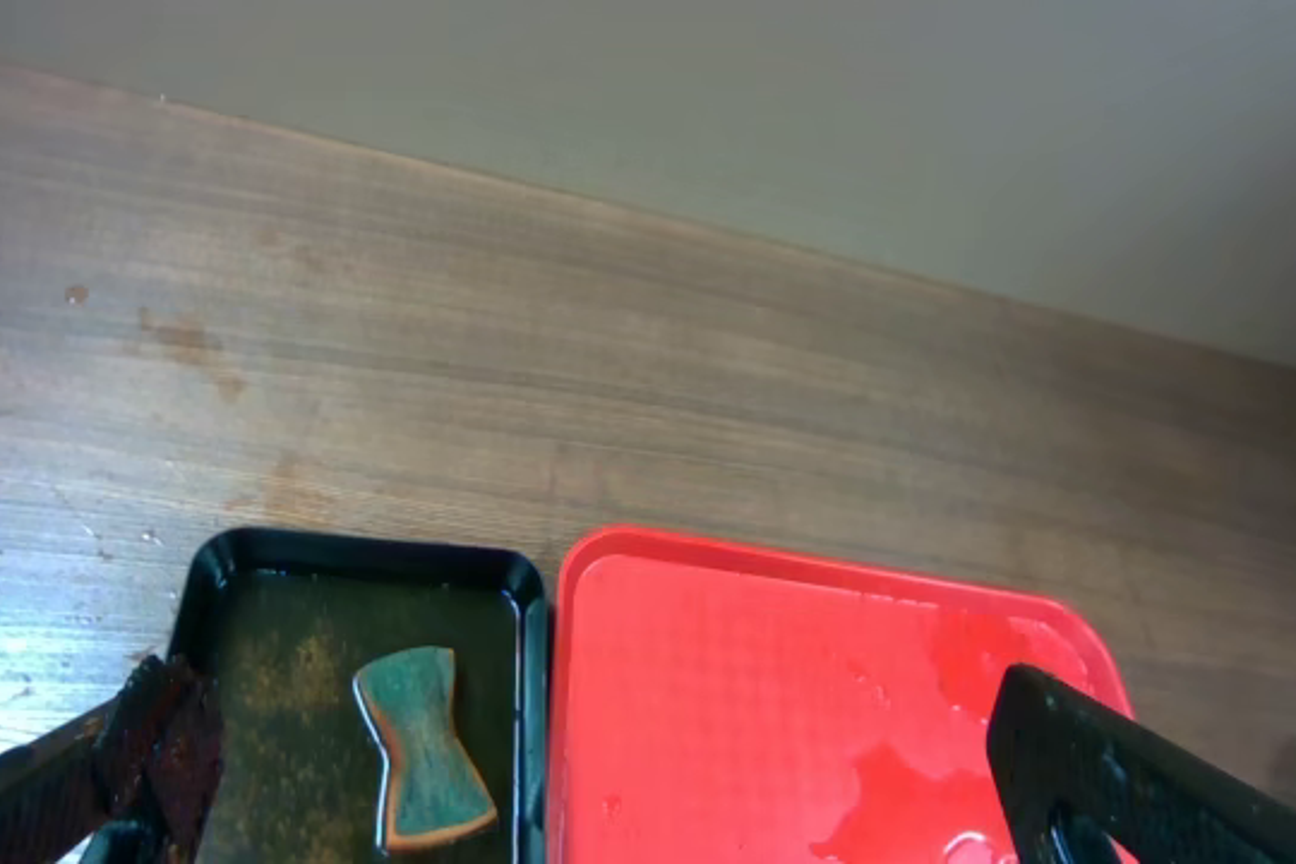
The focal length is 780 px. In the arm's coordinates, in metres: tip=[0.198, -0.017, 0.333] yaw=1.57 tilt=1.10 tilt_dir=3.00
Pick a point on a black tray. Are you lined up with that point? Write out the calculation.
Black tray: pixel (301, 601)
Going straight down, the gripper lands: below the picture
Offset right in the picture ≈ -0.081 m
Offset up in the picture ≈ 0.150 m
Picture right, in the arm's axes = (cos(yaw), sin(yaw)) = (cos(1.57), sin(1.57)) = (0.001, 1.000)
Picture up, in the arm's axes = (-sin(yaw), cos(yaw)) = (-1.000, 0.001)
Move = offset right · picture right + offset up · picture up = -0.081 · (0.001, 1.000) + 0.150 · (-1.000, 0.001) = (-0.150, -0.081) m
Target = tip + move = (0.198, -0.017) + (-0.150, -0.081) = (0.048, -0.098) m
Length of the move = √((-0.150)² + (-0.081)²) = 0.170 m
Lined up (within 0.02 m)? 0.170 ≥ 0.02, so no
